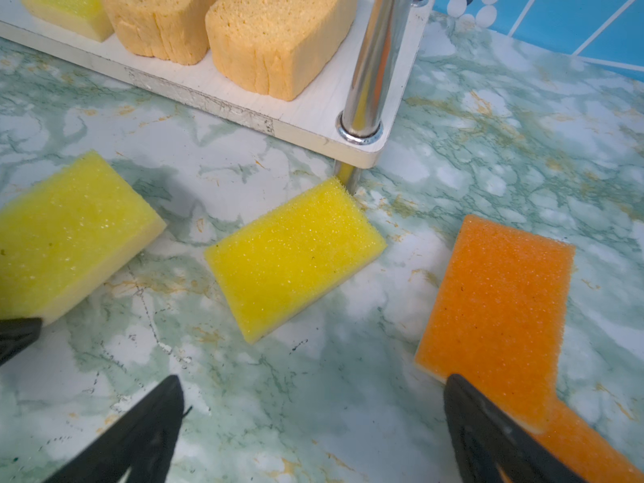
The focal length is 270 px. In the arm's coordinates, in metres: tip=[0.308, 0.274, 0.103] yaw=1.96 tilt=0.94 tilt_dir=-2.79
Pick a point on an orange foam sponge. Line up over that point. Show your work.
Orange foam sponge: at (494, 331)
Going straight down, the gripper lands at: (302, 383)
Error right in the picture ≈ 0.117 m
Error up in the picture ≈ 0.027 m
Picture right, in the arm's axes = (cos(yaw), sin(yaw)) = (cos(1.96), sin(1.96)) = (-0.379, 0.925)
Picture up, in the arm's axes = (-sin(yaw), cos(yaw)) = (-0.925, -0.379)
Move = error right × picture right + error up × picture up = 0.117 × (-0.379, 0.925) + 0.027 × (-0.925, -0.379) = (-0.069, 0.098) m
Goal = tip + move = (0.308, 0.274) + (-0.069, 0.098) = (0.239, 0.372) m
Distance to move = √((-0.069)² + 0.098²) = 0.120 m
Already lined up (within 0.02 m)? 0.120 ≥ 0.02, so no
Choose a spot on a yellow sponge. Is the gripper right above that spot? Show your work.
Yellow sponge: at (306, 245)
Going straight down, the gripper lands at: (302, 383)
Error right in the picture ≈ 0.001 m
Error up in the picture ≈ 0.083 m
Picture right, in the arm's axes = (cos(yaw), sin(yaw)) = (cos(1.96), sin(1.96)) = (-0.379, 0.925)
Picture up, in the arm's axes = (-sin(yaw), cos(yaw)) = (-0.925, -0.379)
Move = error right × picture right + error up × picture up = 0.001 × (-0.379, 0.925) + 0.083 × (-0.925, -0.379) = (-0.077, -0.031) m
Goal = tip + move = (0.308, 0.274) + (-0.077, -0.031) = (0.231, 0.243) m
Distance to move = √((-0.077)² + (-0.031)²) = 0.083 m
Lined up (within 0.02 m)? 0.083 ≥ 0.02, so no
